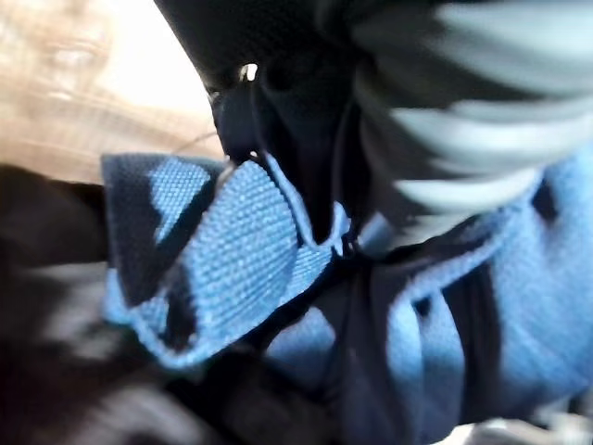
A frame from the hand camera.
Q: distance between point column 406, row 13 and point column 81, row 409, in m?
0.117 m
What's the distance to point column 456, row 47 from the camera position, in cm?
4.0 cm
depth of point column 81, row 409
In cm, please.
7.6 cm
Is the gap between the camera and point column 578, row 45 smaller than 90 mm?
Yes
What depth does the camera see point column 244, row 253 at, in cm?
6.6 cm
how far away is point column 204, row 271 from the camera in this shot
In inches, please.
2.4 in
